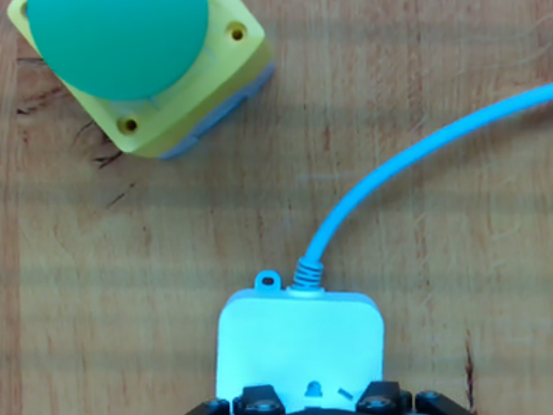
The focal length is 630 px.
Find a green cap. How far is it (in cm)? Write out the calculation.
Position in the image: (117, 18)
Opposite edges: (33, 34), (204, 34)
Apparent size = 204 - 33 = 171 px
Physical size ≈ 5.7 cm
Depth = focal length × physical size / apparent size = 630 × 5.7 / 171 = 21.0 cm
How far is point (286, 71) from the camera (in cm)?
30.1
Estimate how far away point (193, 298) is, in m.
0.307
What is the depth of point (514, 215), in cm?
30.9
